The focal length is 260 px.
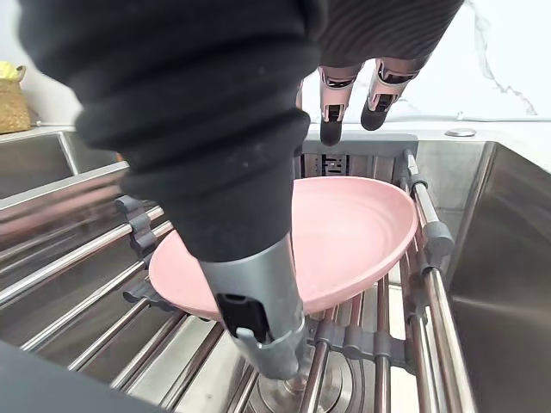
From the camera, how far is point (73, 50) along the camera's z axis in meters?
0.040

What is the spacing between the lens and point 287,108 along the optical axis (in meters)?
0.051

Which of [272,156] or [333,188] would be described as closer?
[272,156]

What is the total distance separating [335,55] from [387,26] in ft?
0.056

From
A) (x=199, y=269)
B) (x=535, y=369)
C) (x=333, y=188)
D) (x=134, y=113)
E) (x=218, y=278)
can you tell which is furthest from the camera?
(x=333, y=188)

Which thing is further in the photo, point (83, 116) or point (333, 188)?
point (333, 188)

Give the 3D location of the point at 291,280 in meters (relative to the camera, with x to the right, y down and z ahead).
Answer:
(0.007, 0.018, 0.075)

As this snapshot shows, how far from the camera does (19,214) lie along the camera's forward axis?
0.198 meters

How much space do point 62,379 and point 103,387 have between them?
1.2 centimetres

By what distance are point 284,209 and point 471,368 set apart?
0.191 metres

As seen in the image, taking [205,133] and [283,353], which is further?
[283,353]

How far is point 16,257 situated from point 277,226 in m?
0.228

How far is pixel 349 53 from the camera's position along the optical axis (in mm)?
83

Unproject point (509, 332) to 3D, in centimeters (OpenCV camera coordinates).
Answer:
(13.6, 6.5, 14.5)

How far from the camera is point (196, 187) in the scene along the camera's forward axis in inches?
1.97

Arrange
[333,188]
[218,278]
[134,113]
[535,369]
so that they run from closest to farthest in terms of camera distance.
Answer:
1. [134,113]
2. [218,278]
3. [535,369]
4. [333,188]

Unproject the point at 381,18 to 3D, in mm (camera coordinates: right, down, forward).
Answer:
(30, -53, 69)

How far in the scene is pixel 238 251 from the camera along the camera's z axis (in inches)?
2.39

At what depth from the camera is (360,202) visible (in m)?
0.241

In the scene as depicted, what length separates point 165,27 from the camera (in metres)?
0.038

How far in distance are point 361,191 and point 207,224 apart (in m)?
0.220

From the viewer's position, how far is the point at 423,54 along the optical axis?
0.281 ft
